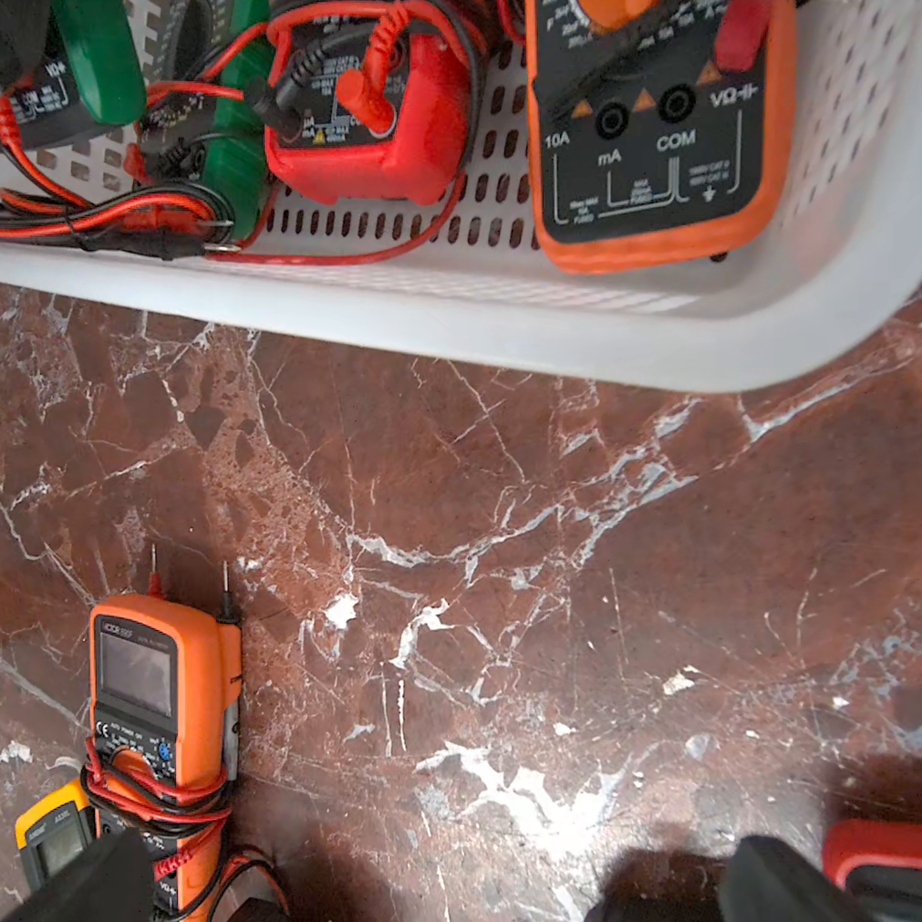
Query: Is the orange multimeter at (657, 56) to your left, gripper-wise?
Result: no
Query: If I wanted my jaws lined up with the low white basket at (906, 56), how far would I slide sideways? Roughly is fine.
Result: right by 86 millimetres
Query: Along the approach axis only, how far from the fingertips to the low white basket at (906, 56)? Roughly is fine.
Result: 73 millimetres
Query: What forward distance along the gripper's pointing direction separates the fingertips from the orange multimeter at (657, 56)? Roughly is fine.
Result: 157 millimetres
